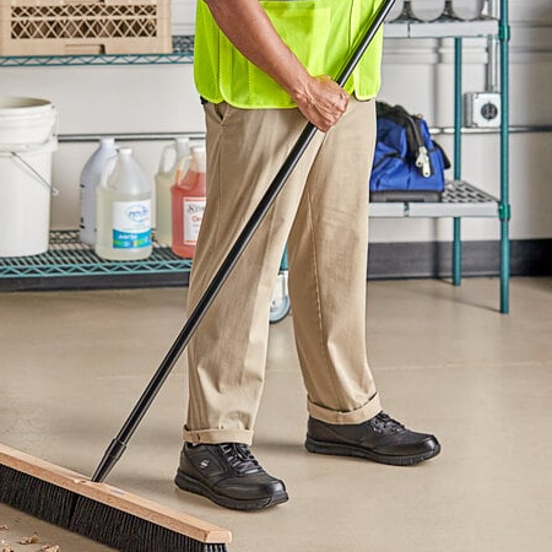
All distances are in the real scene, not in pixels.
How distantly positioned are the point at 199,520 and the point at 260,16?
0.92 m

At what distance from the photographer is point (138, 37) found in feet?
21.2

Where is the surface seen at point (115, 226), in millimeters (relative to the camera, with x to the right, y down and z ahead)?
(-450, -140, 6700)

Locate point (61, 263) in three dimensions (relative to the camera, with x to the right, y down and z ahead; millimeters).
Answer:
(-603, -36, 6712)

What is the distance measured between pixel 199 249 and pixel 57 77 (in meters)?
2.78

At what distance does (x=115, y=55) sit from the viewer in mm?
6440

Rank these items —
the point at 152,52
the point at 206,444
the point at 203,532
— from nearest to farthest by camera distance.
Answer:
the point at 203,532, the point at 206,444, the point at 152,52

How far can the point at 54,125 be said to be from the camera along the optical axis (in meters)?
7.14

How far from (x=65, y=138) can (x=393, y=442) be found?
271 centimetres

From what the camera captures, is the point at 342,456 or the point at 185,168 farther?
the point at 185,168

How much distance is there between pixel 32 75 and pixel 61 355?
1326 mm

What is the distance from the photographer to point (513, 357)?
615 centimetres

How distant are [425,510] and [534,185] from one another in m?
3.41

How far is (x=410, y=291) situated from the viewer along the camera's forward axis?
291 inches

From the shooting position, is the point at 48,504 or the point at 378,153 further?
the point at 378,153

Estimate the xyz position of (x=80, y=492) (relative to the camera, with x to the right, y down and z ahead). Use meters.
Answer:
(-0.35, 0.38, 4.23)

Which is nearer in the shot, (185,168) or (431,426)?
(431,426)

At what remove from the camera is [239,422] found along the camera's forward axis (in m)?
4.61

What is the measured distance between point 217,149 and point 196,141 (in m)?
2.88

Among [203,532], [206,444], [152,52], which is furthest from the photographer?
[152,52]

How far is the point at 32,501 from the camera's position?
4.38 meters

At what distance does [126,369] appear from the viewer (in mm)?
5960

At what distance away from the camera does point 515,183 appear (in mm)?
7723
